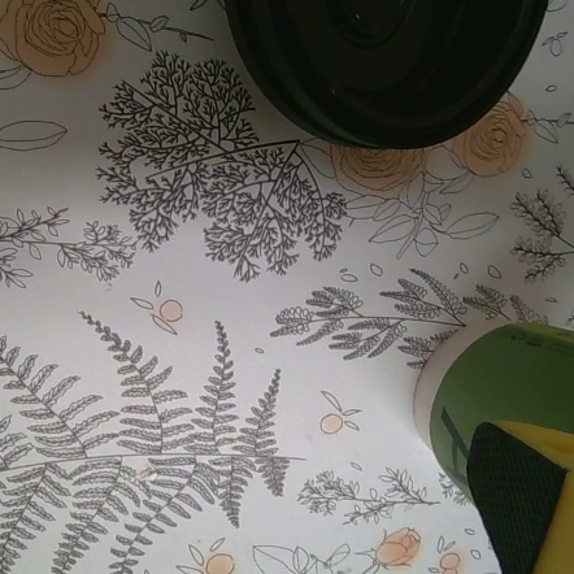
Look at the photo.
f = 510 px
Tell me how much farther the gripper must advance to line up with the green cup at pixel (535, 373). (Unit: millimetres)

49mm

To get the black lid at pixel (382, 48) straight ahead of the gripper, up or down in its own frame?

up

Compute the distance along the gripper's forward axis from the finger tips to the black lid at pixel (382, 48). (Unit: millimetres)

87mm

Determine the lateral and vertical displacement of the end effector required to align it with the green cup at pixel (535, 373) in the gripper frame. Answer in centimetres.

right 9.2cm and down 2.1cm

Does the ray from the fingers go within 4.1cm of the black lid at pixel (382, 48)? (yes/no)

no

